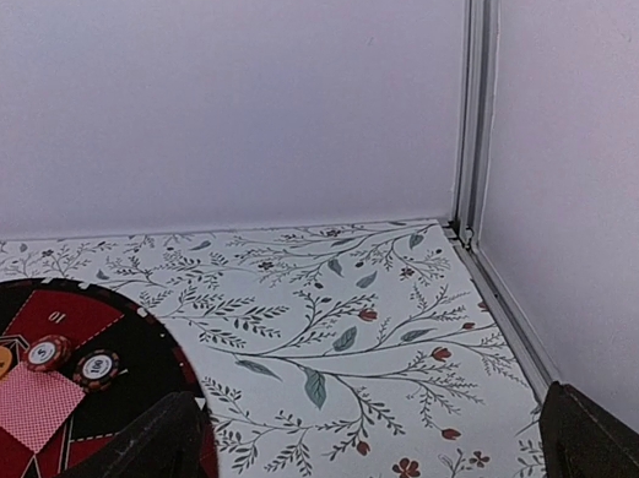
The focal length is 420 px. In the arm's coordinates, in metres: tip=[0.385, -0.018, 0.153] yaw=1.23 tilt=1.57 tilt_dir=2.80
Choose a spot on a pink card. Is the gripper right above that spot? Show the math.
Pink card: at (31, 403)
Spot straight below the gripper: below the image
Offset right in the image ≈ -0.257 m
Offset up in the image ≈ 0.078 m
Image right, in the arm's axes = (cos(yaw), sin(yaw)) = (cos(1.23), sin(1.23)) = (0.334, 0.942)
Image up, in the arm's axes = (-sin(yaw), cos(yaw)) = (-0.942, 0.334)
Move = offset right × image right + offset up × image up = -0.257 × (0.334, 0.942) + 0.078 × (-0.942, 0.334) = (-0.159, -0.216) m
New position = tip + move = (0.385, -0.018) + (-0.159, -0.216) = (0.226, -0.234) m
Distance to move = √((-0.159)² + (-0.216)²) = 0.268 m
Lined up (within 0.02 m)? 0.268 ≥ 0.02, so no
